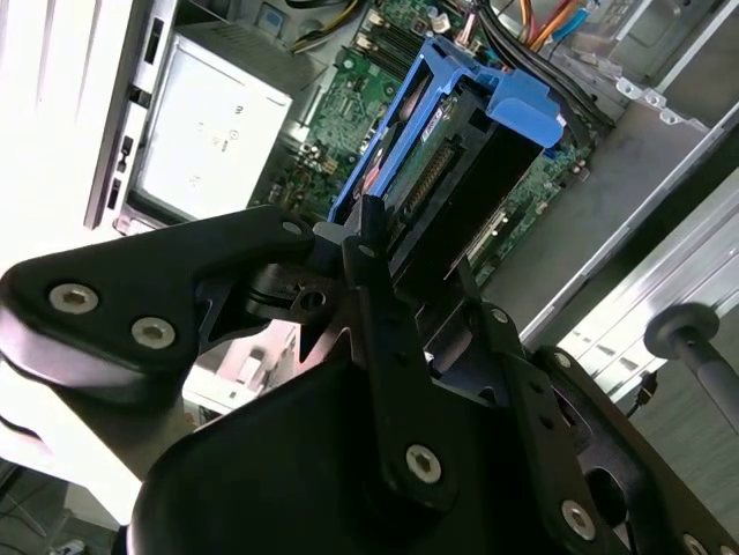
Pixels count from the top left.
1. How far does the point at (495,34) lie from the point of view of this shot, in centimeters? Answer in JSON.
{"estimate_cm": 33.1}
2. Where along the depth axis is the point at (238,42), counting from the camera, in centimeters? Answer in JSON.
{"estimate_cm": 33.3}
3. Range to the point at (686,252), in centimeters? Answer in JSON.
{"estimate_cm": 49.6}
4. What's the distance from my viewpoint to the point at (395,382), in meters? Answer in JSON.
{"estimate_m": 0.078}
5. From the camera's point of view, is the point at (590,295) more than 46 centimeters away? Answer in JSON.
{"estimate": false}
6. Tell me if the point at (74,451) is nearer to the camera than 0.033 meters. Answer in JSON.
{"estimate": false}
